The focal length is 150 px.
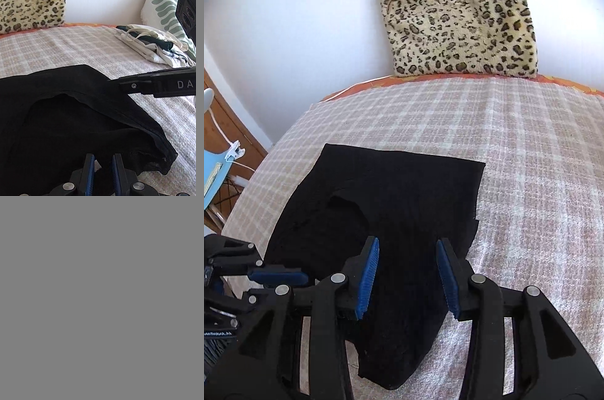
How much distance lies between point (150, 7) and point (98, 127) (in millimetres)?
841

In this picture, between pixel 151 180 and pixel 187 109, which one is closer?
pixel 151 180

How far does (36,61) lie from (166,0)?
0.801 meters

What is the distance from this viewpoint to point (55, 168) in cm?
11.9

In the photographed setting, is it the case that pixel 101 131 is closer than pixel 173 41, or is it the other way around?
pixel 101 131

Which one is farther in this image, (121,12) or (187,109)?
(121,12)

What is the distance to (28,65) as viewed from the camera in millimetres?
254

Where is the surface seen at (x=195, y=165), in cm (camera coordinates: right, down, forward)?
(14.7, 9.7, 17.0)

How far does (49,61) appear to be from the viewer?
276 mm

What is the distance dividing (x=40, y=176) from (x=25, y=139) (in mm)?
41

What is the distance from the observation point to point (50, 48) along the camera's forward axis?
0.321 m

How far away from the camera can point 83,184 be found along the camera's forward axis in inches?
2.84

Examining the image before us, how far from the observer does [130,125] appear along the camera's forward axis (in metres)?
0.173

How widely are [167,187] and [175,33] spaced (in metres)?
0.788

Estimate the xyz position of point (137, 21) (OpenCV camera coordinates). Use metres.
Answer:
(0.239, -0.487, 0.816)

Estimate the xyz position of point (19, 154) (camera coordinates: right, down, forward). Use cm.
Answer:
(-7.7, 5.2, 11.9)

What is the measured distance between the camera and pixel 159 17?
27.86 inches

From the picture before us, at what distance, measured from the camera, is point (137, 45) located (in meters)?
0.407

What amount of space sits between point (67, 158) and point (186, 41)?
814 mm

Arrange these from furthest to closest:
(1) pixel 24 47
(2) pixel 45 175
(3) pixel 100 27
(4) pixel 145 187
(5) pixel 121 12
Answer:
1. (5) pixel 121 12
2. (3) pixel 100 27
3. (1) pixel 24 47
4. (2) pixel 45 175
5. (4) pixel 145 187

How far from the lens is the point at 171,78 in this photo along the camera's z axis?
10.2cm

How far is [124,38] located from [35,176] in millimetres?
444

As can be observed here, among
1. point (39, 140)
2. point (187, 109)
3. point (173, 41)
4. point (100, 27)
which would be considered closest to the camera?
point (39, 140)
